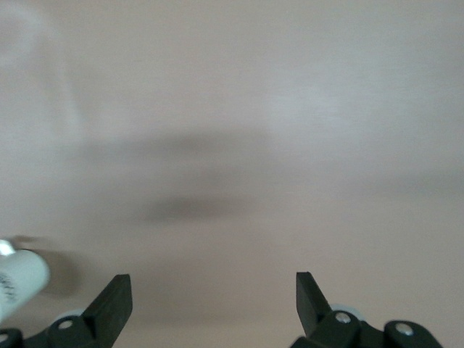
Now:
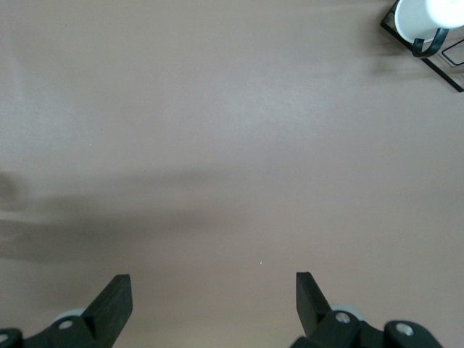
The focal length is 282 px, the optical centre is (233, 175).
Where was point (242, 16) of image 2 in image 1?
[388, 35]
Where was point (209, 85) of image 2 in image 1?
[334, 139]
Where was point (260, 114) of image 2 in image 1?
[407, 179]
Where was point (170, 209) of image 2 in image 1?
[271, 304]
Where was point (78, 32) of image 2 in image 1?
[148, 72]
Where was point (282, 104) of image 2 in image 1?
[442, 163]
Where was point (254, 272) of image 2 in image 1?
out of view
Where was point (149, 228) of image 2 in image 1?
[242, 327]
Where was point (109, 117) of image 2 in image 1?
[190, 184]
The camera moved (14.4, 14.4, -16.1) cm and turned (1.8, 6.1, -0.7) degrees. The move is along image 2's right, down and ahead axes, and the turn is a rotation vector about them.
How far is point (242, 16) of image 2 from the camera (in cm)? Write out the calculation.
Match in image 1: (388, 35)
Lens distortion: small
With the camera's turn undone = (388, 35) rotated by (-1.8, -6.1, 0.7) degrees = (351, 54)
Parallax in x = 351 - 242 = 109 px
Pixels from centre = 351 - 233 = 118 px
Depth = (focal length × move right - pixels from centre × move ahead) / parallax = (282 × 14.4 - 118 × (-16.1)) / 109 = (4060.8 - (-1899.8)) / 109 = 5960.6 / 109 = 54.7 cm
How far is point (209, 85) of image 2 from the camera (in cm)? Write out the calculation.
Match in image 1: (334, 139)
Lens distortion: small
With the camera's turn undone = (334, 139) rotated by (-1.8, -6.1, 0.7) degrees = (301, 150)
Parallax in x = 301 - 209 = 92 px
Pixels from centre = 301 - 233 = 68 px
Depth = (focal length × move right - pixels from centre × move ahead) / parallax = (282 × 14.4 - 68 × (-16.1)) / 92 = (4060.8 - (-1094.8)) / 92 = 5155.6 / 92 = 56.0 cm
